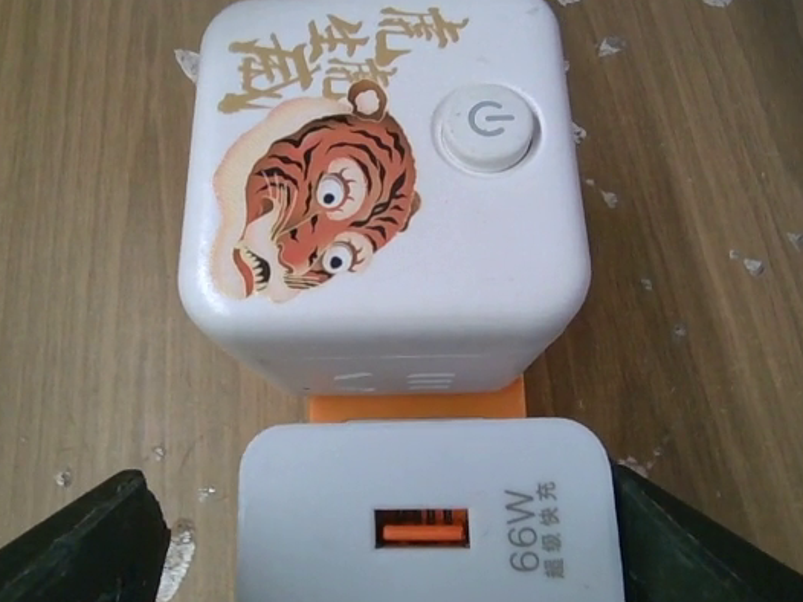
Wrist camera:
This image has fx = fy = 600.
Which one, the tiger-sticker gadget @ (x=315, y=187) or the power button @ (x=484, y=122), is not the leftmost of the two? Answer in JSON. -> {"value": "the power button"}
Turn the picture a full 360 degrees. Is the power button @ (x=484, y=122) now to the right or left of the tiger-sticker gadget @ (x=315, y=187)? Answer in JSON. -> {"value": "right"}
Would the plug @ (x=461, y=535) have a smaller row number than the power button @ (x=484, y=122) in an image array where row 0 is the top? Answer in JSON. -> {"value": "no"}
If you swept your eyes up from the bottom edge of the picture, which of the plug @ (x=461, y=535) or the power button @ (x=484, y=122) would you come to first? Answer in JSON. -> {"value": "the plug"}
